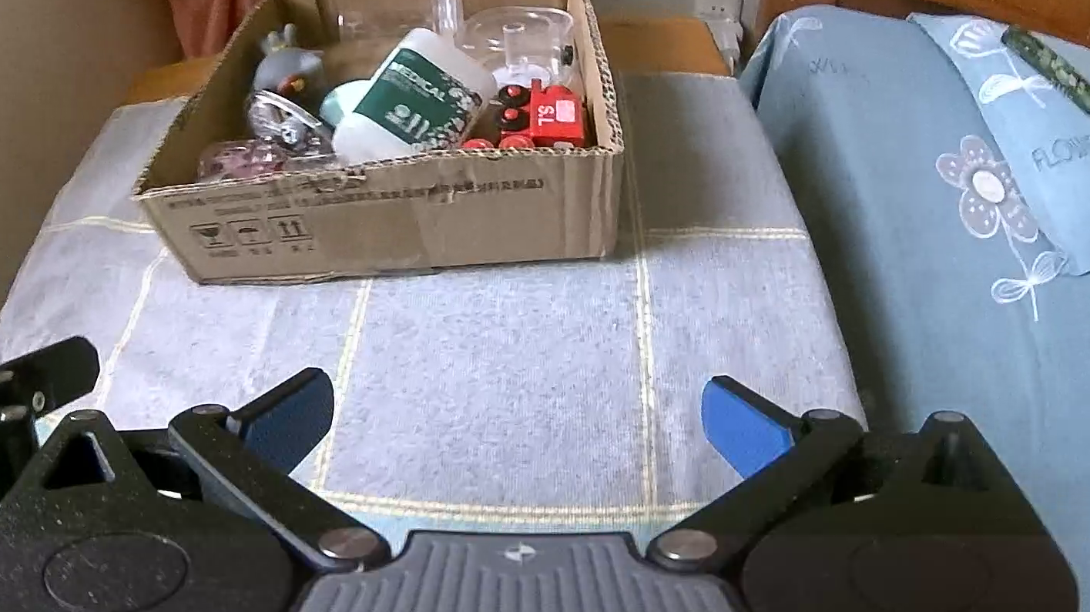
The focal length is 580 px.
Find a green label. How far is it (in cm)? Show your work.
Position in the image: (421, 103)
Opposite edges: (379, 78), (465, 130)
Size in the image = √((465 - 379)² + (130 - 78)²) = 100 px
True size ≈ 5.5 cm
Depth = focal length · true size / size in the image = 580 · 5.5 / 100 = 31.9 cm
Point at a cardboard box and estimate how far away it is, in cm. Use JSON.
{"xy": [451, 207], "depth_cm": 26.7}
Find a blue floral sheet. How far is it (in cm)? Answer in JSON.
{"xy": [956, 305], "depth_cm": 38.7}
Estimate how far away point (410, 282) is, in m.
0.305
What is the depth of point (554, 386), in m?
0.263
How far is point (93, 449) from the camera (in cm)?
7.0
